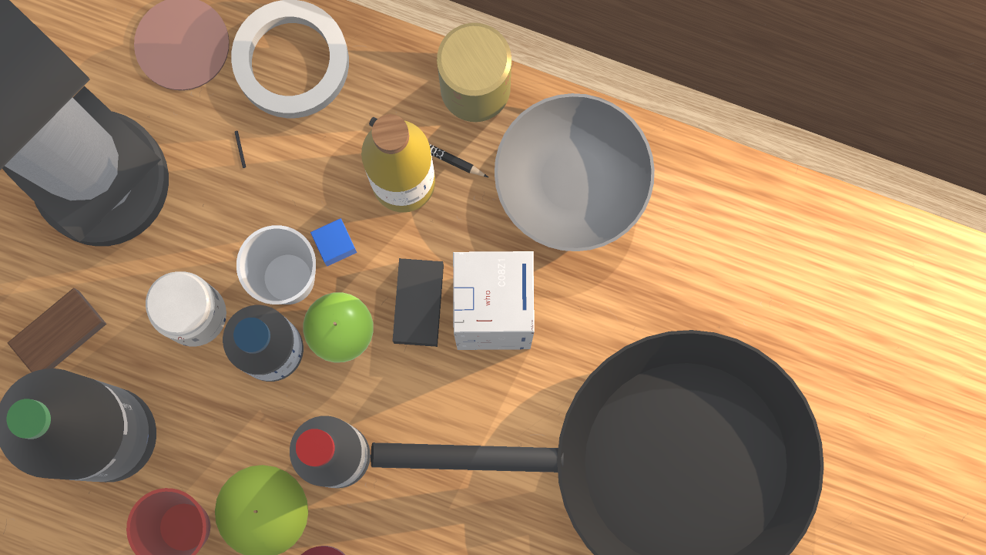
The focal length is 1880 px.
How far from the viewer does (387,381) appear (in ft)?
5.734

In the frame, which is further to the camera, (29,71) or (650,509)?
(650,509)

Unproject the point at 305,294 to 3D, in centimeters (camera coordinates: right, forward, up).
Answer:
(-17.0, 170.7, -1.6)

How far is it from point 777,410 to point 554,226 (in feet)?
0.876

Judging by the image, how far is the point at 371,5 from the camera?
8.910 ft

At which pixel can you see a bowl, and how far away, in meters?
(574, 172), 1.767 meters

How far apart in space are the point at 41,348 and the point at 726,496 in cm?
64.3

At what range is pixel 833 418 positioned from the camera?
5.720 ft

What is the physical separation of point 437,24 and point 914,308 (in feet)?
3.730

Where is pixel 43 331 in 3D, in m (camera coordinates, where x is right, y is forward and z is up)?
(-0.412, 1.728, -0.049)

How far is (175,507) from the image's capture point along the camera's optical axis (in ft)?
5.675

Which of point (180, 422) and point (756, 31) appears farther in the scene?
point (756, 31)

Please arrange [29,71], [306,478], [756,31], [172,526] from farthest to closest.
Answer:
[756,31] > [172,526] > [306,478] > [29,71]

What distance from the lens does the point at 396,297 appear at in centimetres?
173.0

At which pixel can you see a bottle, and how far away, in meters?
[75,428], 1.479 meters

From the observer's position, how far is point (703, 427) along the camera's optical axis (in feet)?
5.703

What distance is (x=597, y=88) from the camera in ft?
8.861

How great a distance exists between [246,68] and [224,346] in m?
0.278

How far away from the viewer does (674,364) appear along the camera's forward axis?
1.745 m
